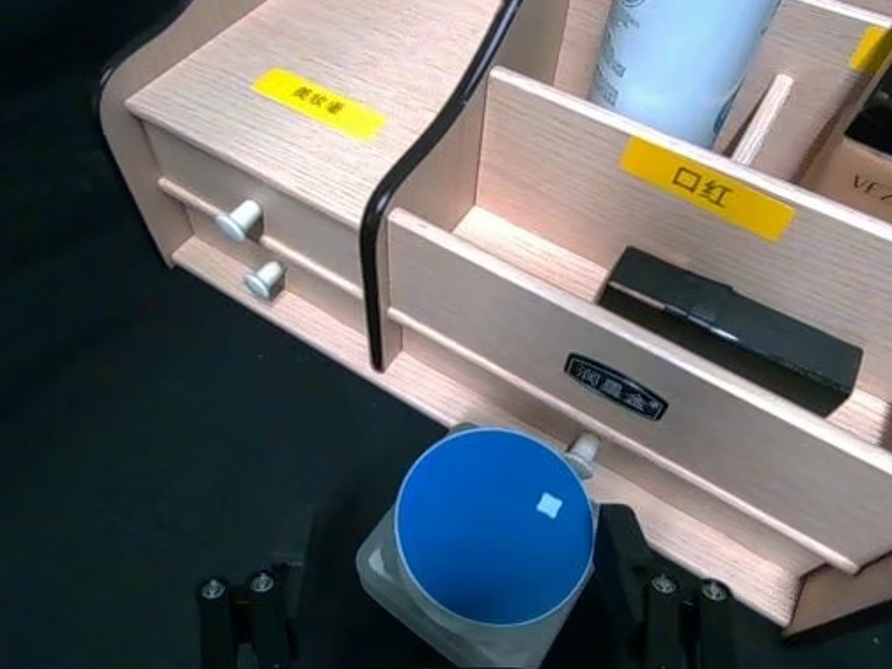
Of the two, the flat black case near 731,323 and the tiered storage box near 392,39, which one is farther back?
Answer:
Probably the tiered storage box.
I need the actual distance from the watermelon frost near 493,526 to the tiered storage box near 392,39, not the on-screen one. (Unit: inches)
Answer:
approx 7.0 in
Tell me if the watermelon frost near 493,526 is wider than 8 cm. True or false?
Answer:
False.
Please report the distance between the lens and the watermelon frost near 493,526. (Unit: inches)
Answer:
7.3 in.
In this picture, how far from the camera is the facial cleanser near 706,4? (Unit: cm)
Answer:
Looks like 17.5 cm.
